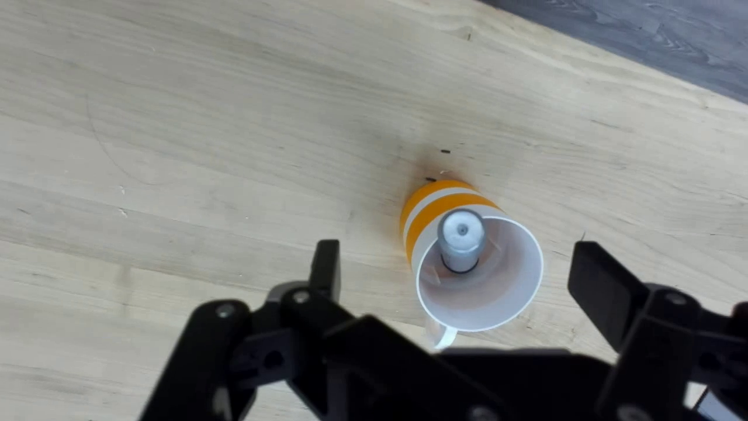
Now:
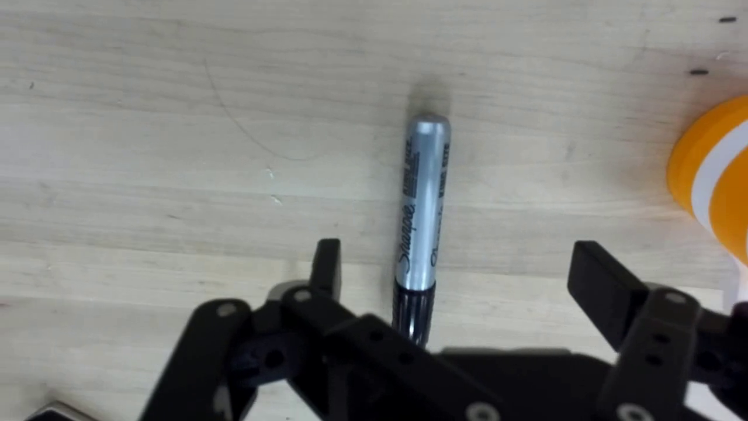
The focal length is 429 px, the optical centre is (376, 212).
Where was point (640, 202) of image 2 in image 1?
[397, 259]
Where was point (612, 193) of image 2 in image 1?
[379, 250]
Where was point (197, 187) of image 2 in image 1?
[54, 190]
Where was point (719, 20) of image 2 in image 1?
[441, 150]
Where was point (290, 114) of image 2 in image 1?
[148, 149]
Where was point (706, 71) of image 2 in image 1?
[434, 179]
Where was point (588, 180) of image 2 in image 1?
[363, 238]
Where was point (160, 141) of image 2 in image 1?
[29, 146]
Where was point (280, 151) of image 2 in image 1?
[134, 174]
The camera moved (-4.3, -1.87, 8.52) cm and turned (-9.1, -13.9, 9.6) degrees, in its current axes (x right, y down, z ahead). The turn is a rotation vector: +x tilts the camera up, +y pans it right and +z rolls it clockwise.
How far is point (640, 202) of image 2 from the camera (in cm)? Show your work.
Same point in image 1: (397, 259)
Lens distortion: small
Corrected for the turn = (397, 259) rotated by (9.1, 13.9, -9.6) degrees = (506, 178)
Shift in x = 506 − 640 = -134 px
Pixels from centre = 506 − 376 = 130 px
Depth = (focal length × move right − pixels from centre × move ahead) ÷ shift = (429 × (-4.3) − 130 × 8.52) ÷ (-134) = (-1844.7 − 1107.6) ÷ (-134) = -2952.3 ÷ (-134) = 22.0 cm
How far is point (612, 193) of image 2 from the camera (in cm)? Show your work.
Same point in image 1: (379, 250)
Lens distortion: small
Corrected for the turn = (379, 250) rotated by (9.1, 13.9, -9.6) degrees = (486, 172)
Shift in x = 486 − 612 = -126 px
Pixels from centre = 486 − 376 = 110 px
Depth = (focal length × move right − pixels from centre × move ahead) ÷ shift = (429 × (-4.3) − 110 × 8.52) ÷ (-126) = (-1844.7 − 937.2) ÷ (-126) = -2781.9 ÷ (-126) = 22.1 cm
